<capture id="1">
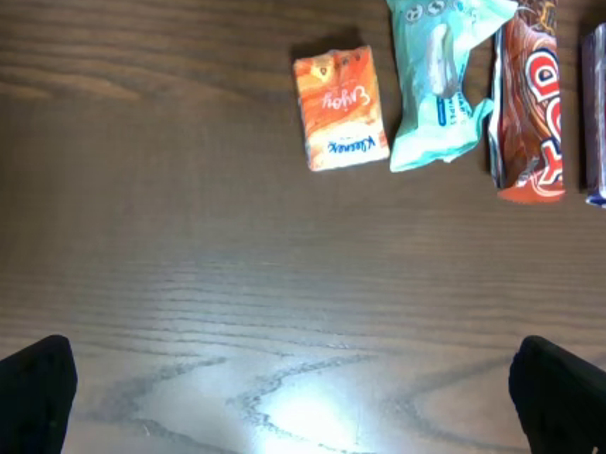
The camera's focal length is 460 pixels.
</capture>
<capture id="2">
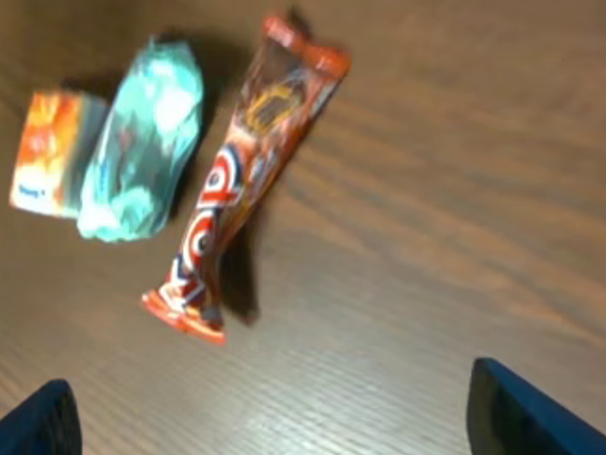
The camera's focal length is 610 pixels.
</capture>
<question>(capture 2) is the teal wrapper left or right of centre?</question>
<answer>left</answer>
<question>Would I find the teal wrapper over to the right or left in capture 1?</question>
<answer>right</answer>
